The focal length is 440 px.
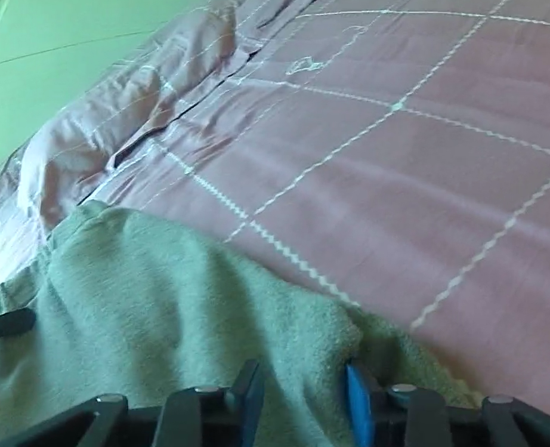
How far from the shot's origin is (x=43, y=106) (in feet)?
2.902

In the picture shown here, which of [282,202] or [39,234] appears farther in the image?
[39,234]

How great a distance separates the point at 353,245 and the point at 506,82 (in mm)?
192

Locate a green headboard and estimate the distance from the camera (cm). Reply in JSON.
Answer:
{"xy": [46, 11], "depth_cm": 81.2}

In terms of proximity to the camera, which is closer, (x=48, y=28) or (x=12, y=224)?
(x=12, y=224)

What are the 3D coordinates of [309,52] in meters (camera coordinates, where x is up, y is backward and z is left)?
(0.218, -0.543, -0.041)

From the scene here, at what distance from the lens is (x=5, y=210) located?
0.739 m

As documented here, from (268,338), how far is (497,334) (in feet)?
0.351

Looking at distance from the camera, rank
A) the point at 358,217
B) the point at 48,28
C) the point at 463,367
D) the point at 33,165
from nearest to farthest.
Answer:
the point at 463,367 → the point at 358,217 → the point at 33,165 → the point at 48,28

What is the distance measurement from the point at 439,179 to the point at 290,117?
20.0 cm

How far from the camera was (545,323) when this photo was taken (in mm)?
177

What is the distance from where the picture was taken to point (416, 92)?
1.190ft

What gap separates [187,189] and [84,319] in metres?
0.176

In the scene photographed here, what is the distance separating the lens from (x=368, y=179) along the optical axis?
31.3 cm

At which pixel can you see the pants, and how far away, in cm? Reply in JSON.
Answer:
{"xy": [171, 291], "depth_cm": 27.8}

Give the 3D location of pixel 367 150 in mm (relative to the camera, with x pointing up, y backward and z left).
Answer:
(57, -339, -71)

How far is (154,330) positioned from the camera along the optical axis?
25.2 centimetres

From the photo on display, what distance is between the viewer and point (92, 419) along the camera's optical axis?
0.080 meters

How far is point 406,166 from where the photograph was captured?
30.4 centimetres
